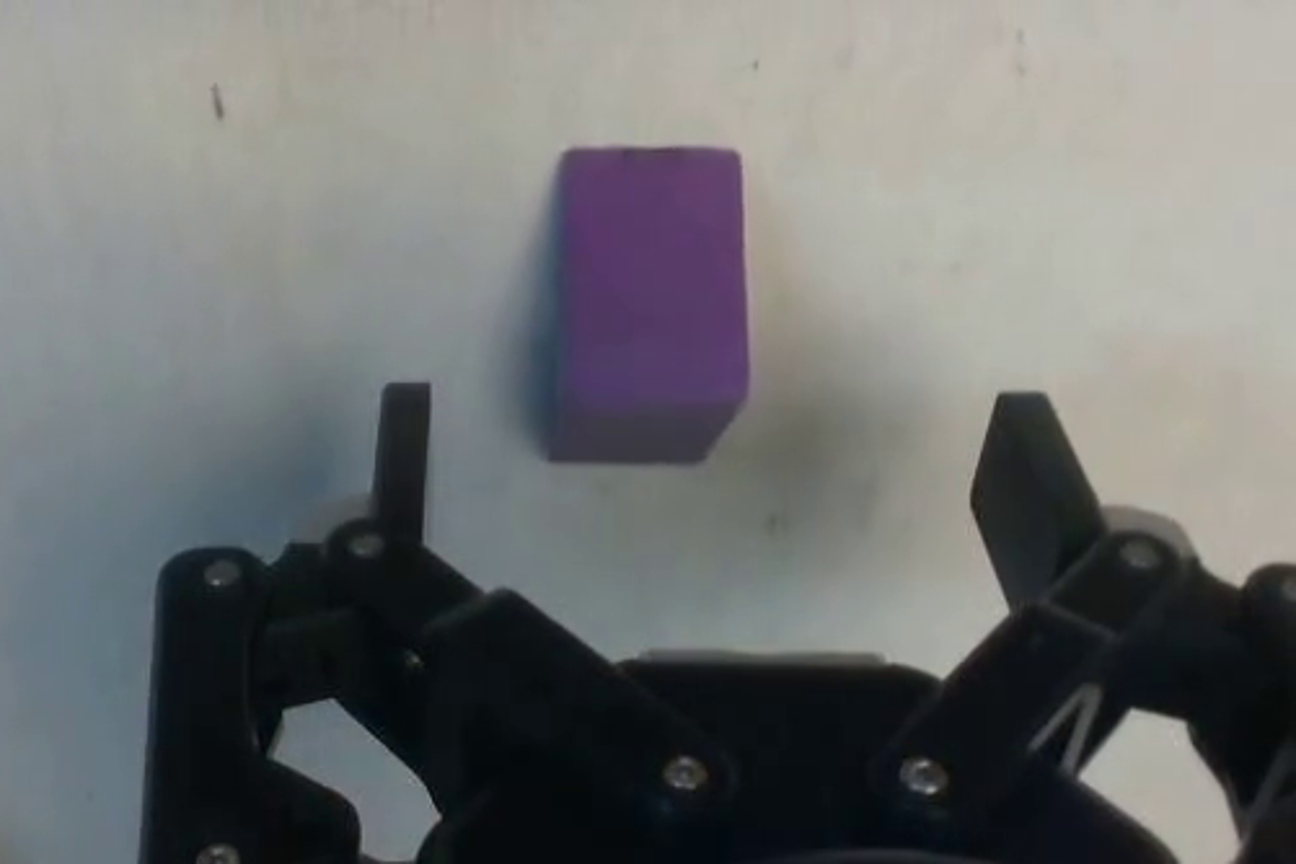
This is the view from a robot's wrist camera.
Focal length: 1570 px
### How big is the block at (655, 322) along its longest side?
Options: 3.3 centimetres | 5.3 centimetres
5.3 centimetres

### So how far away from us is the block at (655, 322) in this picture?
Options: 41.4 centimetres | 71.3 centimetres | 24.0 centimetres | 122.7 centimetres
24.0 centimetres

### Before I do anything, I need to know how wide the block at (655, 322) is.
2.8 centimetres

